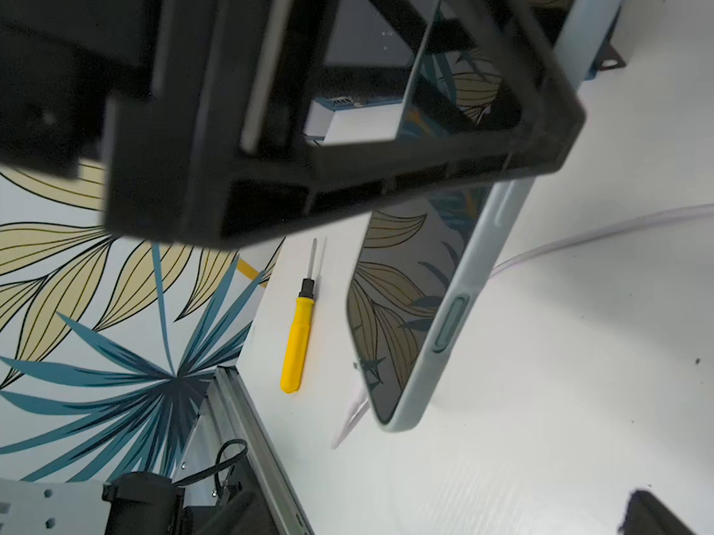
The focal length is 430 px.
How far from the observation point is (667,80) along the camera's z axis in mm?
205

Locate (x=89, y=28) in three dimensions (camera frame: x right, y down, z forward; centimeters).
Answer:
(-3.0, -2.6, 5.7)

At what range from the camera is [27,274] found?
60.0 centimetres

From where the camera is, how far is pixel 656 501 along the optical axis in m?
0.077

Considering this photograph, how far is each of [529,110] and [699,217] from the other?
150 millimetres

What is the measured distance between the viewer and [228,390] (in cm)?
64.5

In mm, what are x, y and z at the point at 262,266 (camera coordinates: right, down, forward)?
(-138, -2, 710)

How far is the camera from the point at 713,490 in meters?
0.141

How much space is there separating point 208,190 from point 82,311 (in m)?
0.655

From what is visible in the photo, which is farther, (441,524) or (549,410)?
(441,524)

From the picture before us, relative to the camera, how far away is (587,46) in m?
0.089

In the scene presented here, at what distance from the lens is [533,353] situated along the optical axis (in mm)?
229

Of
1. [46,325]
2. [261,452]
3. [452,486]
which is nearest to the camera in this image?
[452,486]

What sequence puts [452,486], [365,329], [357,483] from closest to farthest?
[365,329], [452,486], [357,483]

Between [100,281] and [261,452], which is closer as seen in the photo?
[261,452]

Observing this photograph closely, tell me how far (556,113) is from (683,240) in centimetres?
14.1

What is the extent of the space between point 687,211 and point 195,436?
684mm

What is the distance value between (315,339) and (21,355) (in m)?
0.391

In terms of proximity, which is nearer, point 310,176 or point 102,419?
point 310,176

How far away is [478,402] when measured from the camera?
0.254m

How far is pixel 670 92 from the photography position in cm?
20.1

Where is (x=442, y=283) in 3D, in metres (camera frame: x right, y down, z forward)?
(0.027, 0.004, 0.128)

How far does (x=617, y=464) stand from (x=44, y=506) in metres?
0.349
